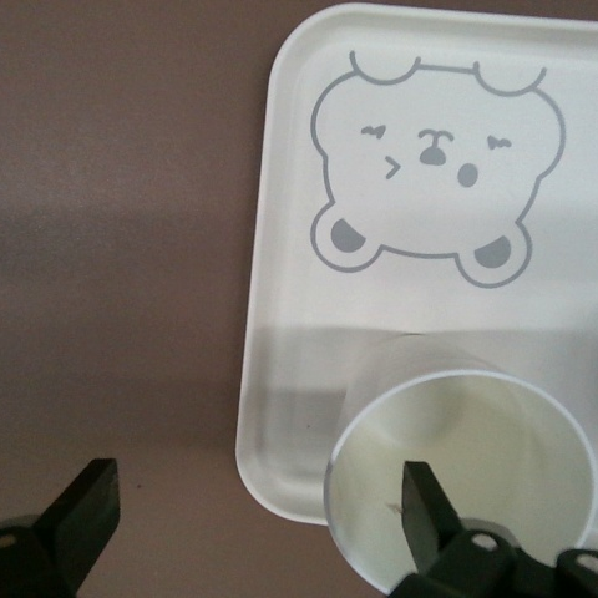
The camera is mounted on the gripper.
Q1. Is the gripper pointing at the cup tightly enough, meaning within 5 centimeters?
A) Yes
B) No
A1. B

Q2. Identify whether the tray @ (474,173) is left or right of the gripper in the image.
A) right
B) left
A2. A

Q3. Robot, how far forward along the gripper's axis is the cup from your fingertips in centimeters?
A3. 2.1 centimeters

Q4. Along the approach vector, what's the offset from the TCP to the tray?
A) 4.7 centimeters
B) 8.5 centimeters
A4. A

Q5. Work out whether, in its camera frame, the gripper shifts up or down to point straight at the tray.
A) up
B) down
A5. A

